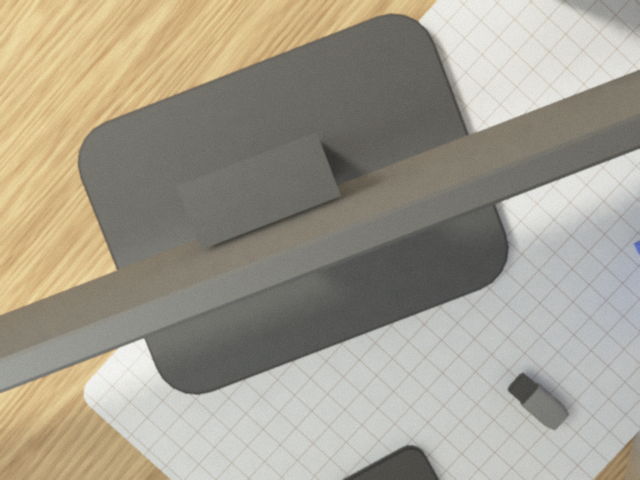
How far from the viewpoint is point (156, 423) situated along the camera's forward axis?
753 millimetres

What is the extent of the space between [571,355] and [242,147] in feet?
0.755

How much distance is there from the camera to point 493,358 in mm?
750

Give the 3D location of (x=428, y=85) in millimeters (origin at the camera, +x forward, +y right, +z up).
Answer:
(729, 63, 89)

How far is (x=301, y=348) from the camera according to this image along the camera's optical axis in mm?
740

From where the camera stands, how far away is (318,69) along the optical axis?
72.9 cm

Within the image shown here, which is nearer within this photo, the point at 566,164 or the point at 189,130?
the point at 566,164

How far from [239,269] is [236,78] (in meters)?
0.436

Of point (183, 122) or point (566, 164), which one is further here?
point (183, 122)

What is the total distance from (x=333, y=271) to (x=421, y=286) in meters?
0.052

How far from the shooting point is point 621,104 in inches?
14.90

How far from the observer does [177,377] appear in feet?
2.432

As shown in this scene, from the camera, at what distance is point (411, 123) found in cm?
73.1

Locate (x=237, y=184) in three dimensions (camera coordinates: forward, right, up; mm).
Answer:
(464, -30, 20)

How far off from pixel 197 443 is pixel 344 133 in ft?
0.669

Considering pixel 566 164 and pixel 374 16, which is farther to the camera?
pixel 374 16

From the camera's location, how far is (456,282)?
73.7 cm
